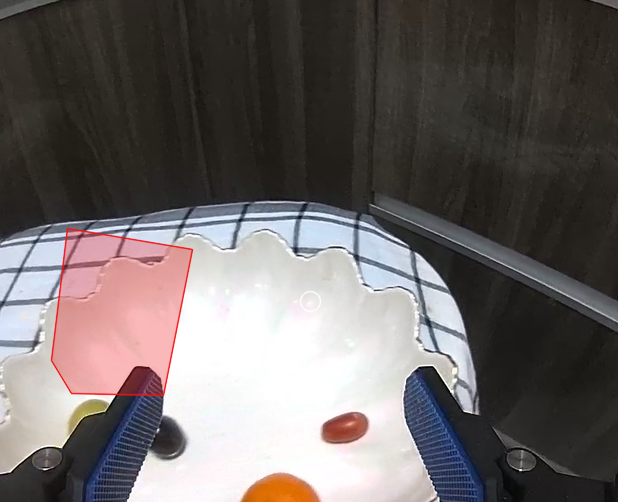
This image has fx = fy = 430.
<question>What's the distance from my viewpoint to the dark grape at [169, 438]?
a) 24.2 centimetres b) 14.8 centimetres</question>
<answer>a) 24.2 centimetres</answer>
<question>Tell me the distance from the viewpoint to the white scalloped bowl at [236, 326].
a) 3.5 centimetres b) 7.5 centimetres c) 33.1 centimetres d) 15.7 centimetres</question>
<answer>c) 33.1 centimetres</answer>
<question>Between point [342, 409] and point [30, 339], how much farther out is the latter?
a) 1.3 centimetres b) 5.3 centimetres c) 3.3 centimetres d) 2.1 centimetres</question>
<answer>b) 5.3 centimetres</answer>
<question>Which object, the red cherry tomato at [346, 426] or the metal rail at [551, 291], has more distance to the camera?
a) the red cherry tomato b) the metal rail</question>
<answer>b) the metal rail</answer>
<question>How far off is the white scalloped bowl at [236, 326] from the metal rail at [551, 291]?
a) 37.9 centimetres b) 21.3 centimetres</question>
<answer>a) 37.9 centimetres</answer>
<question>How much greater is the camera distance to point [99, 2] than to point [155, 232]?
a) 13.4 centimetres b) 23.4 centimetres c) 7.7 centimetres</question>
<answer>c) 7.7 centimetres</answer>
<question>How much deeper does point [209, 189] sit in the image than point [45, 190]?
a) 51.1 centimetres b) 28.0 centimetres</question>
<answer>b) 28.0 centimetres</answer>
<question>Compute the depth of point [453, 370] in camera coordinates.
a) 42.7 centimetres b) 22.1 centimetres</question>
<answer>b) 22.1 centimetres</answer>
